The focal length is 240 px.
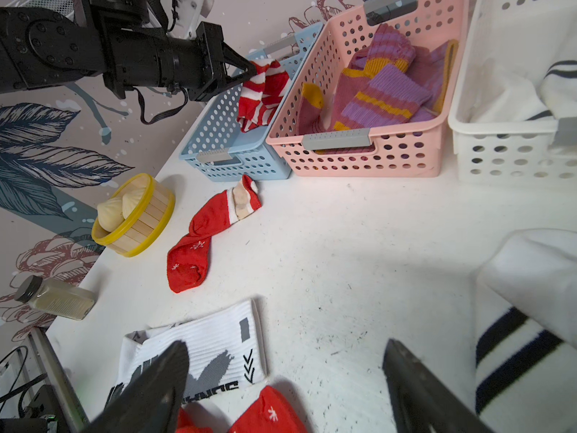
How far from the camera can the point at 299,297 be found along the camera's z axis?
0.28 m

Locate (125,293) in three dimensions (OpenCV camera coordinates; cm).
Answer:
(-30.3, 13.3, 44.6)

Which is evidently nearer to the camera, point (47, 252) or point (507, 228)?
point (507, 228)

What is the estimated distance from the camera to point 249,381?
0.25 meters

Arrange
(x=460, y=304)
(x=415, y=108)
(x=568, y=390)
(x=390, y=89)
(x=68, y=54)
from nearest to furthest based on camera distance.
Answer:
(x=568, y=390)
(x=460, y=304)
(x=68, y=54)
(x=415, y=108)
(x=390, y=89)

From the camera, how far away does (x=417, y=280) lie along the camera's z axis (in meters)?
0.23

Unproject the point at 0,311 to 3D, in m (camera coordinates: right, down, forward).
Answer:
(-0.610, 0.187, 0.502)

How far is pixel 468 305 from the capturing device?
0.680 ft

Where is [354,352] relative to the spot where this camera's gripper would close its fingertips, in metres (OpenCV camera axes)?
(0.062, 0.068, 0.132)

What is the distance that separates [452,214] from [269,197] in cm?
24.5

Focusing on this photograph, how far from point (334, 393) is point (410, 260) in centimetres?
13.6

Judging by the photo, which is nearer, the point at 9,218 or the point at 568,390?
the point at 568,390

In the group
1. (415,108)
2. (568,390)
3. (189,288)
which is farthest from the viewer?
(189,288)

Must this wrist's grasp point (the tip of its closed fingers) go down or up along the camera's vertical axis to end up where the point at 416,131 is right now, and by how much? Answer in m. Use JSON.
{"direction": "up", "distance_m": 0.120}

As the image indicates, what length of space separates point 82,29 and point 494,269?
0.43 metres

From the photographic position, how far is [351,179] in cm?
33.4

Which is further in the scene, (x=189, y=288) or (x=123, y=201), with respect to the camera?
(x=123, y=201)

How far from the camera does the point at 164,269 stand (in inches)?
16.86

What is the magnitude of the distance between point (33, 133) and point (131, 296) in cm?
41.4

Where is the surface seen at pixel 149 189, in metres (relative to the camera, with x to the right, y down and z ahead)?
(-0.279, -0.050, 0.479)

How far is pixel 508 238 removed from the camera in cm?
21.7

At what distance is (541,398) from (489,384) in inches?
0.98

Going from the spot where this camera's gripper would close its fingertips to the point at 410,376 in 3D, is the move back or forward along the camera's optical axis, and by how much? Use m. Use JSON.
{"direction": "back", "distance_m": 0.022}

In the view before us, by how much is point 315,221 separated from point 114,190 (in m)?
0.60

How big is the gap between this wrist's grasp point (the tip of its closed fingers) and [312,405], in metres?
0.17

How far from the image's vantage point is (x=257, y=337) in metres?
0.27

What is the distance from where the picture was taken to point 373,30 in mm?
422
